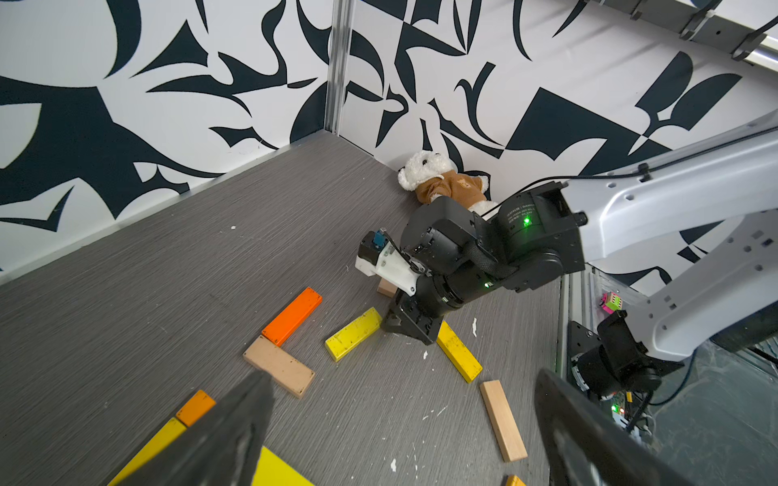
**The yellow block located at <366, 325> sits on which side of the fingers, left or right?**
left

**Along the gripper's pointing direction, would the yellow block located at <366, 325> lie beyond a 10 centimeters advance?**
yes

**Tell me the along-axis distance from the gripper's tips to the orange block located at <287, 321>.**
23.2 centimeters

**What left-right shift would put the TCP in line with the orange block located at <287, 321>?**
15.5 centimeters left

